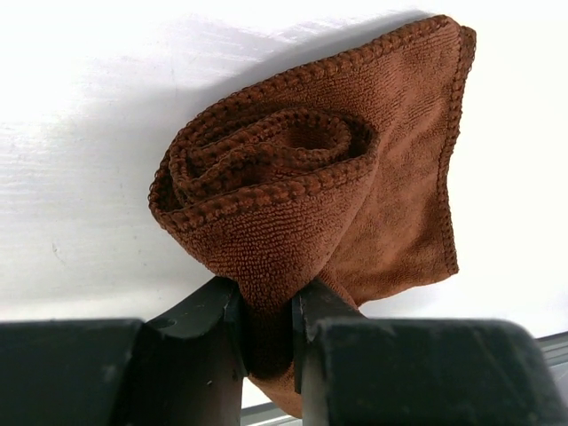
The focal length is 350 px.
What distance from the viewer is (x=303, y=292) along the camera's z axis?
9.6 cm

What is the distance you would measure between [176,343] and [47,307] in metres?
0.16

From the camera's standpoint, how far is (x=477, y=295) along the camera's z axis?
0.972 feet

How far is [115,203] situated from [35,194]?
0.03 metres

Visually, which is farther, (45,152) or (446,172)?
(446,172)

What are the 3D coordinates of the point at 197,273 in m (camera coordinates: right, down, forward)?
(-0.045, 0.028, 0.176)

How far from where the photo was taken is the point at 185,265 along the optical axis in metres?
0.17

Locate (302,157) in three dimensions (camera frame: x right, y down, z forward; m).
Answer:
(0.005, -0.018, 0.103)

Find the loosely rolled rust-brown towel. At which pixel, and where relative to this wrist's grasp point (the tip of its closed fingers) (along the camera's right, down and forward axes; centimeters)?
(293, 177), offset (0.8, -2.7, -5.6)

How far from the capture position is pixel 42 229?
0.13m

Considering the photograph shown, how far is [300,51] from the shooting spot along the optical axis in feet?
0.39

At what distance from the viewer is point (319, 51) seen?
12.1 centimetres

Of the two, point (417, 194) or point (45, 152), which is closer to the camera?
point (45, 152)

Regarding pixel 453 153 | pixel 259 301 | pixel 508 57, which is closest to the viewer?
pixel 259 301

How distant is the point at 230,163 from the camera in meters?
0.10

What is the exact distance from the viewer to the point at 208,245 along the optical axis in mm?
95

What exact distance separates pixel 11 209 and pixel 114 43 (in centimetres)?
7.2
